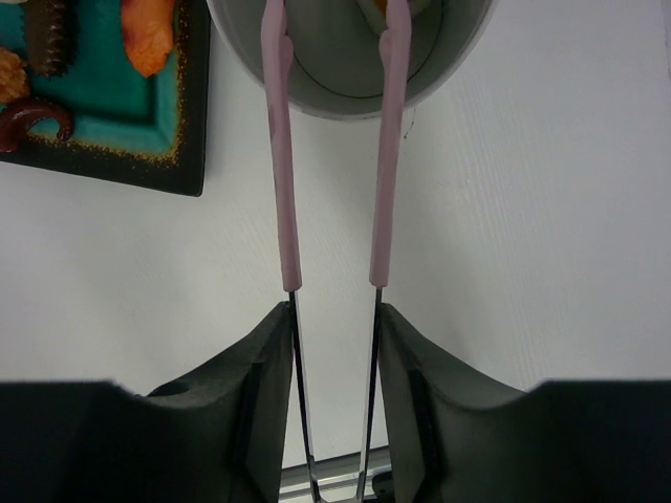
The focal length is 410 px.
If I'm looking through this camera, how far away is the black tray located at x=105, y=174?
12.2 inches
If I'm looking through this camera, how far away is the food located at x=147, y=31?
10.3 inches
If I'm looking through this camera, how far away is the point at x=2, y=312?
15.8 inches
If I'm looking through this camera, how far away is the point at x=265, y=37?
4.9 inches
If I'm looking through this camera, how far away is the point at x=369, y=474?
17.7 inches
If I'm looking through this camera, how far away is the point at x=83, y=211?
13.7 inches
distance camera the point at x=13, y=265
14.9 inches
